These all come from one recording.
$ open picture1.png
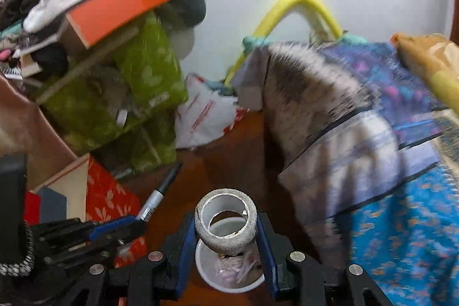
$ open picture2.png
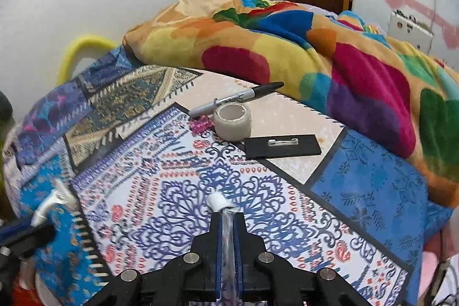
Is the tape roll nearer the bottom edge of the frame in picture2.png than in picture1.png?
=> no
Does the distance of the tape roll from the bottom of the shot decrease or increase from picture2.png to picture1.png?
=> decrease
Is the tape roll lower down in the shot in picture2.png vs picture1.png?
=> no
